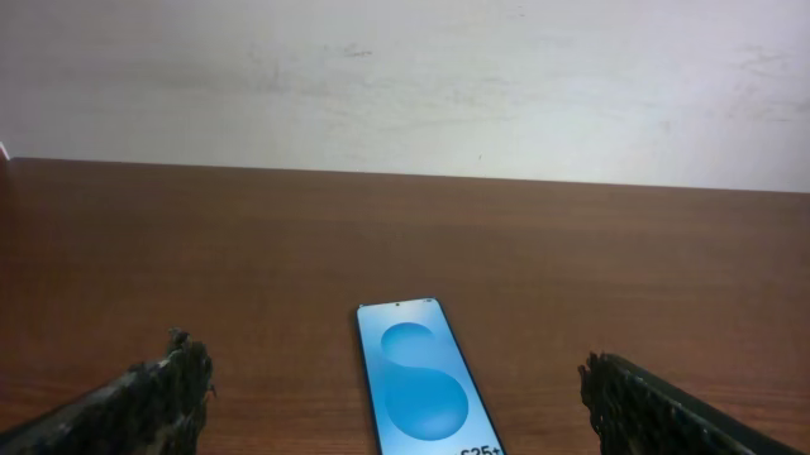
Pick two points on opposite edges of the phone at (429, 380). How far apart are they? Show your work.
Physical span ≈ 7.2 cm
Edges: (370, 391), (468, 374)
Span in the image = √((468 − 370)² + (391 − 374)²) = 99 px
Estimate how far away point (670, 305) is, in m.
0.395
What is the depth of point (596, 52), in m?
0.547
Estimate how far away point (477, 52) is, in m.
0.548
